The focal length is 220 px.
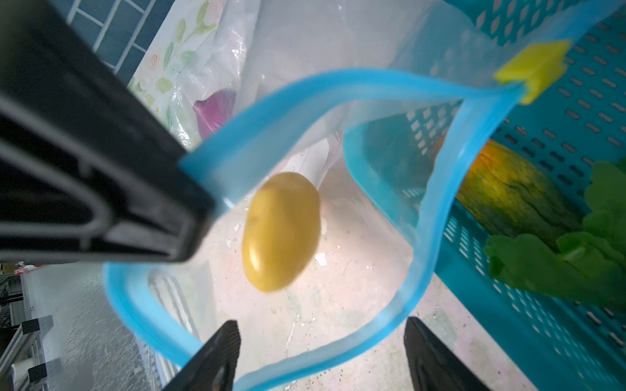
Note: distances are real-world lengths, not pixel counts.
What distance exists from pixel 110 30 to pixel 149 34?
0.061 metres

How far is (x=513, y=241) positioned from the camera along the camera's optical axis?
134 mm

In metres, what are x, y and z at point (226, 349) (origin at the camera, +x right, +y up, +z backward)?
(-0.034, -0.050, -0.081)

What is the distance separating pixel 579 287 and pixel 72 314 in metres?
0.797

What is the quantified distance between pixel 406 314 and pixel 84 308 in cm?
65.3

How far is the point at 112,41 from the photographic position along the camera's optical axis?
0.437 m

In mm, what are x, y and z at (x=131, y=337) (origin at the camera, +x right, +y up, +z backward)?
(-333, -221, -390)

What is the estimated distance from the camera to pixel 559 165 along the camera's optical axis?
170 mm

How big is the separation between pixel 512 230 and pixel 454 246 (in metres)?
0.057

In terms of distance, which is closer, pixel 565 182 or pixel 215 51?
pixel 565 182

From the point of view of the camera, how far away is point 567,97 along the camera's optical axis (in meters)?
0.170

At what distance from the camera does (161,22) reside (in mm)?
458

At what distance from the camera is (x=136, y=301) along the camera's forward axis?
0.326 ft

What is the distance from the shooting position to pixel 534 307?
0.137 metres

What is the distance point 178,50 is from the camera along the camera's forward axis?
0.393 metres

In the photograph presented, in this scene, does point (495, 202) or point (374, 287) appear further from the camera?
point (374, 287)

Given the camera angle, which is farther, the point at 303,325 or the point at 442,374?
the point at 303,325
